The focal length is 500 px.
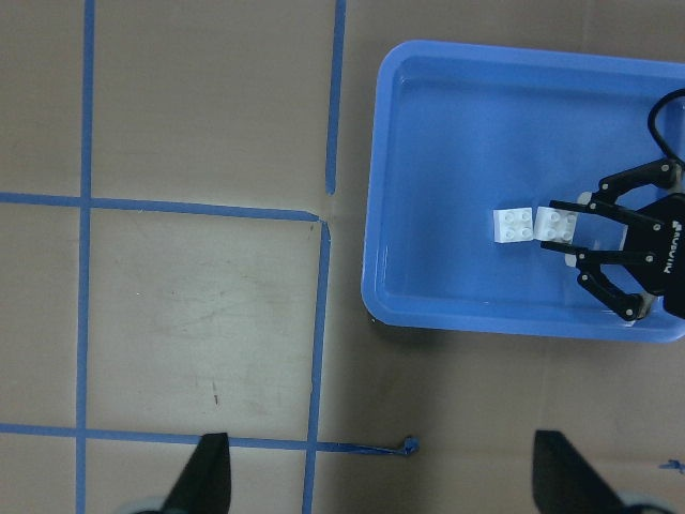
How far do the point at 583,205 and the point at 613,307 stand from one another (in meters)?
0.093

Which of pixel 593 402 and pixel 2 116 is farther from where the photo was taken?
pixel 593 402

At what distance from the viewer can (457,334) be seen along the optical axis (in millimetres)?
509

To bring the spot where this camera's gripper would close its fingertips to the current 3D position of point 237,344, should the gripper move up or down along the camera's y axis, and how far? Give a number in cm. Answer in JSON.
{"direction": "down", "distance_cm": 2.9}

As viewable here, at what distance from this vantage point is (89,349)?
503 millimetres

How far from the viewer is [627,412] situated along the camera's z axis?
0.521 meters

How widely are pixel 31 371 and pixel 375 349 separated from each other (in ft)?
1.150

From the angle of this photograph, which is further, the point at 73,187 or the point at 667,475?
the point at 667,475

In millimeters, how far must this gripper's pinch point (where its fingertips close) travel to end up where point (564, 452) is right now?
55

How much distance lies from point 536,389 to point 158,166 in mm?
445

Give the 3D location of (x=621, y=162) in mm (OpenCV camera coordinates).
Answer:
(276, -97, 496)

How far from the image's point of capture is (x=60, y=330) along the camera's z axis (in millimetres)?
500

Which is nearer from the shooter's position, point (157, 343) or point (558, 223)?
point (558, 223)

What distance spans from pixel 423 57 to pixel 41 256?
41.8 cm

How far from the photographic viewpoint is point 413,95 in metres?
0.485

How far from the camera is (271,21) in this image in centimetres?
47.6

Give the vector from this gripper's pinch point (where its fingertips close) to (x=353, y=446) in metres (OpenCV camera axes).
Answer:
(-0.004, 0.137, 0.357)

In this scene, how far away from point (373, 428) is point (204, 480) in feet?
1.381

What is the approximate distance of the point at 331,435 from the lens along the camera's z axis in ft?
1.694

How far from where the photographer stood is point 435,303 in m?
0.500

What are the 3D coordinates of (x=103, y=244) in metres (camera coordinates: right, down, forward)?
(-0.240, -0.014, 0.493)

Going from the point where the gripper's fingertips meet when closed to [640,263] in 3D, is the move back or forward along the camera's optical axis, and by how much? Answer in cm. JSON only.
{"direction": "forward", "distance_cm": 23.5}

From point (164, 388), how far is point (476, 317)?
0.322 meters

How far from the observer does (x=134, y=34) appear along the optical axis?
0.474 meters

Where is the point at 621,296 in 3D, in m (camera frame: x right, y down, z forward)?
(0.235, 0.031, 0.422)
